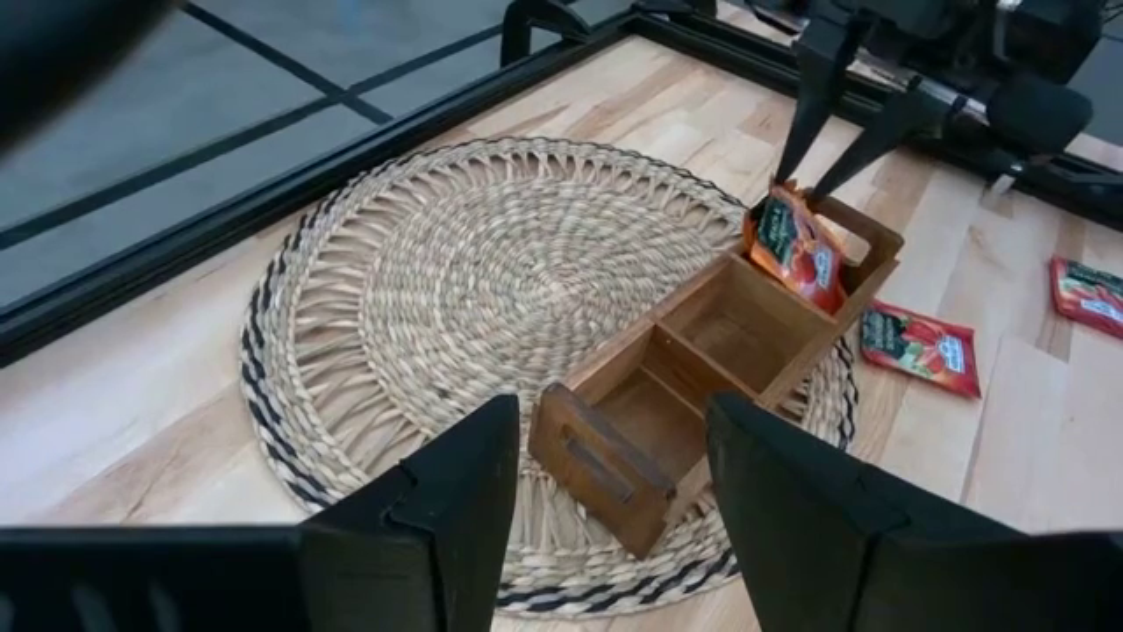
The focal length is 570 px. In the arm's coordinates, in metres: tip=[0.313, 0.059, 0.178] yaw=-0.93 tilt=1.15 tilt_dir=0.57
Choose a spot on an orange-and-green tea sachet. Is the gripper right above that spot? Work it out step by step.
Orange-and-green tea sachet: pixel (792, 255)
Where the gripper would land: below the picture
Gap right in the picture: about 0.140 m
Gap up in the picture: about 0.203 m
Picture right, in the arm's axes = (cos(yaw), sin(yaw)) = (cos(-0.93), sin(-0.93)) = (0.598, -0.802)
Picture up, in the arm's axes = (-sin(yaw), cos(yaw)) = (0.802, 0.598)
Move = gap right * picture right + gap up * picture up = 0.140 * (0.598, -0.802) + 0.203 * (0.802, 0.598) = (0.247, 0.009) m
Target = tip + move = (0.313, 0.059) + (0.247, 0.009) = (0.560, 0.068) m
Length of the move = sqrt(0.247^2 + 0.009^2) = 0.247 m
Lined up (within 0.02 m)? 0.247 >= 0.02, so no
